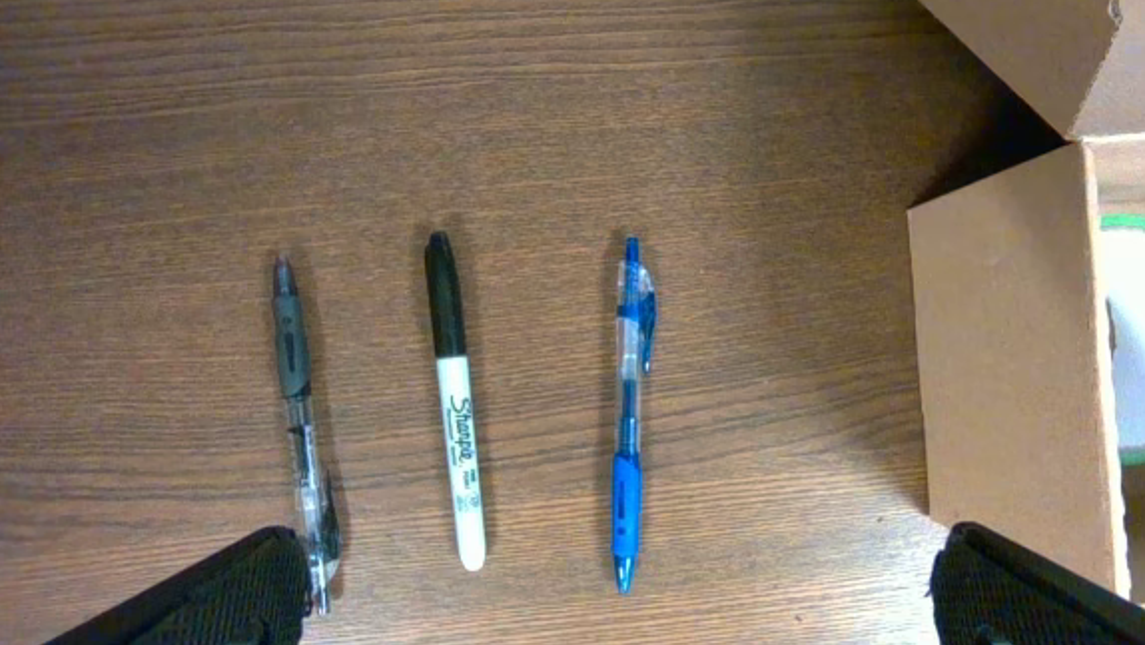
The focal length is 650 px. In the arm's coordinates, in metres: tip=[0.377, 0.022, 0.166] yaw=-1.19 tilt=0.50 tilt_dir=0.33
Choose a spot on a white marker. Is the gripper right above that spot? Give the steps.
White marker: pixel (441, 272)
Where the gripper would land: (617, 430)
Gap right in the picture ~ -0.071 m
Gap up in the picture ~ 0.063 m
Picture right, in the arm's axes = (cos(yaw), sin(yaw)) = (cos(-1.19), sin(-1.19)) = (0.372, -0.928)
Picture up, in the arm's axes = (-sin(yaw), cos(yaw)) = (0.928, 0.372)
Move = gap right * picture right + gap up * picture up = -0.071 * (0.372, -0.928) + 0.063 * (0.928, 0.372) = (0.032, 0.089) m
Goal = tip + move = (0.377, 0.022) + (0.032, 0.089) = (0.409, 0.111) m
Distance to move = sqrt(0.032**2 + 0.089**2) = 0.095 m
Lined up (within 0.02 m)? 0.095 >= 0.02, so no
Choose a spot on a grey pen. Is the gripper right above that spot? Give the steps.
Grey pen: pixel (314, 492)
Where the gripper would land: (617, 430)
Gap right in the picture ~ -0.122 m
Gap up in the picture ~ -0.025 m
Picture right, in the arm's axes = (cos(yaw), sin(yaw)) = (cos(-1.19), sin(-1.19)) = (0.372, -0.928)
Picture up, in the arm's axes = (-sin(yaw), cos(yaw)) = (0.928, 0.372)
Move = gap right * picture right + gap up * picture up = -0.122 * (0.372, -0.928) + (-0.025) * (0.928, 0.372) = (-0.069, 0.104) m
Goal = tip + move = (0.377, 0.022) + (-0.069, 0.104) = (0.308, 0.126) m
Distance to move = sqrt((-0.069)**2 + 0.104**2) = 0.125 m
Lined up (within 0.02 m)? 0.125 >= 0.02, so no
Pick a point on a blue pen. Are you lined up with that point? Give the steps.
Blue pen: pixel (637, 296)
Where the gripper would land: (617, 430)
Gap right in the picture ~ 0.008 m
Gap up in the picture ~ 0.054 m
Picture right, in the arm's axes = (cos(yaw), sin(yaw)) = (cos(-1.19), sin(-1.19)) = (0.372, -0.928)
Picture up, in the arm's axes = (-sin(yaw), cos(yaw)) = (0.928, 0.372)
Move = gap right * picture right + gap up * picture up = 0.008 * (0.372, -0.928) + 0.054 * (0.928, 0.372) = (0.053, 0.013) m
Goal = tip + move = (0.377, 0.022) + (0.053, 0.013) = (0.430, 0.035) m
Distance to move = sqrt(0.053**2 + 0.013**2) = 0.055 m
Lined up (within 0.02 m)? 0.055 >= 0.02, so no
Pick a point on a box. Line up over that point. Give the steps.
Box: pixel (1124, 48)
Where the gripper would land: (617, 430)
Gap right in the picture ~ 0.140 m
Gap up in the picture ~ 0.116 m
Picture right, in the arm's axes = (cos(yaw), sin(yaw)) = (cos(-1.19), sin(-1.19)) = (0.372, -0.928)
Picture up, in the arm's axes = (-sin(yaw), cos(yaw)) = (0.928, 0.372)
Move = gap right * picture right + gap up * picture up = 0.140 * (0.372, -0.928) + 0.116 * (0.928, 0.372) = (0.160, -0.087) m
Goal = tip + move = (0.377, 0.022) + (0.160, -0.087) = (0.537, -0.065) m
Distance to move = sqrt(0.160**2 + (-0.087)**2) = 0.182 m
Lined up before moving (within 0.02 m)? 0.182 >= 0.02, so no
